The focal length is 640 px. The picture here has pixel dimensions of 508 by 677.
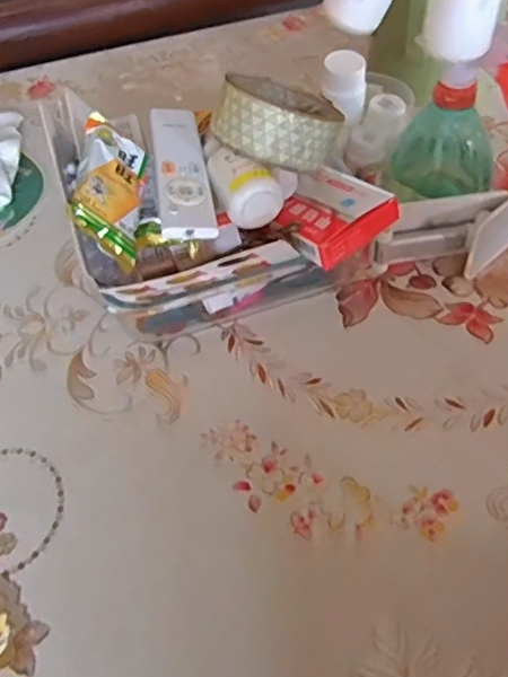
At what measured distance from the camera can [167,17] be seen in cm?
137.8

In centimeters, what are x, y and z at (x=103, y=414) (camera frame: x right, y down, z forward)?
(-10.8, 5.3, 46.9)

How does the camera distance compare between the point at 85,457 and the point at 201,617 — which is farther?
the point at 85,457

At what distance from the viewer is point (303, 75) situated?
0.71 meters

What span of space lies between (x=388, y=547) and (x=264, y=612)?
0.272 ft

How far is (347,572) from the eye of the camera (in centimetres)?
40.4

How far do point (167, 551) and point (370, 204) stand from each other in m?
0.26

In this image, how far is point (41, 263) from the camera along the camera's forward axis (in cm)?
55.5

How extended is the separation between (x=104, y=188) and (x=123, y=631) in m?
0.26

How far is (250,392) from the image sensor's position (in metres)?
0.47

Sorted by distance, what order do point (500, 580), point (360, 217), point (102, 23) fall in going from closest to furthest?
point (500, 580)
point (360, 217)
point (102, 23)

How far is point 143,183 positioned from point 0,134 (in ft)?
1.04

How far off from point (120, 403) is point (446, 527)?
0.763ft

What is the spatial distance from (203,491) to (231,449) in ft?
0.11

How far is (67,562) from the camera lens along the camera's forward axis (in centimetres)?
41.3

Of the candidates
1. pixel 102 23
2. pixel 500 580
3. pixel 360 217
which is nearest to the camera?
pixel 500 580

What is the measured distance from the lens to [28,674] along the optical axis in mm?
382

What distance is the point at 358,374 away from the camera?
476mm

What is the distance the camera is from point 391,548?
409 millimetres

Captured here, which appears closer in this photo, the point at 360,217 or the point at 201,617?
the point at 201,617

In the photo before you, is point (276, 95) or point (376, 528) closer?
point (376, 528)

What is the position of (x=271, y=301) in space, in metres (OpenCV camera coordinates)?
(0.014, -0.031, 0.513)

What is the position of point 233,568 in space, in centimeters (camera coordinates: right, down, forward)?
(-1.3, 13.5, 40.7)
